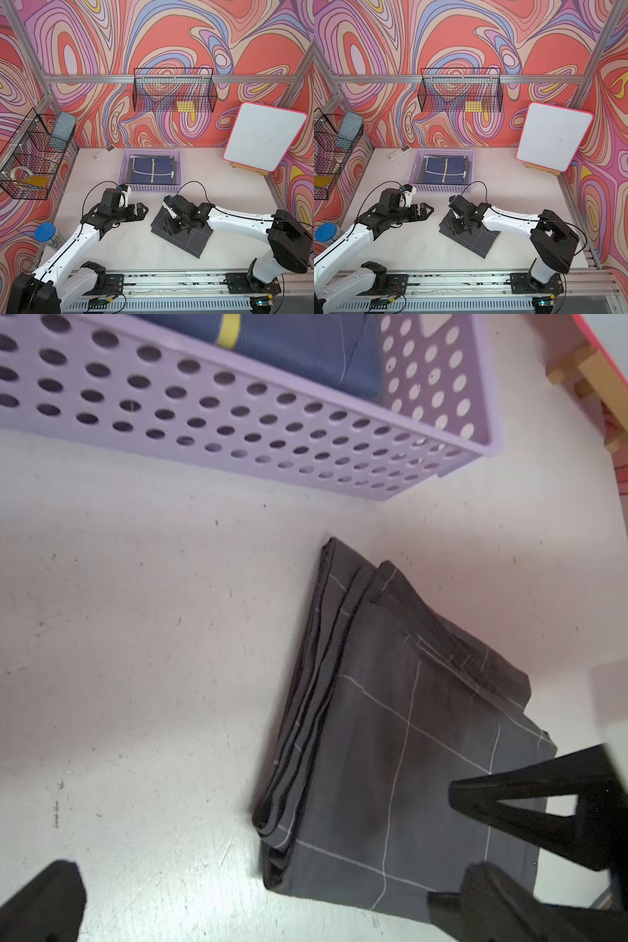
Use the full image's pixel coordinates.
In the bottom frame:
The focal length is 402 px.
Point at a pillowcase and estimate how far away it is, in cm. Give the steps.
Position in the image: (396, 740)
Edge pixels: (373, 910), (453, 624)
Apparent span = √((453 - 373)² + (910 - 624)²) = 297 px
True span ≈ 20.0 cm
Distance = focal length × true span / apparent span = 402 × 20.0 / 297 = 27.1 cm
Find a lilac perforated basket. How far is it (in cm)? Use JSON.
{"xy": [130, 398], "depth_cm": 16.1}
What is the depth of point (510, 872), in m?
0.323
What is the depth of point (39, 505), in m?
0.180
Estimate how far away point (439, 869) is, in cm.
28.1
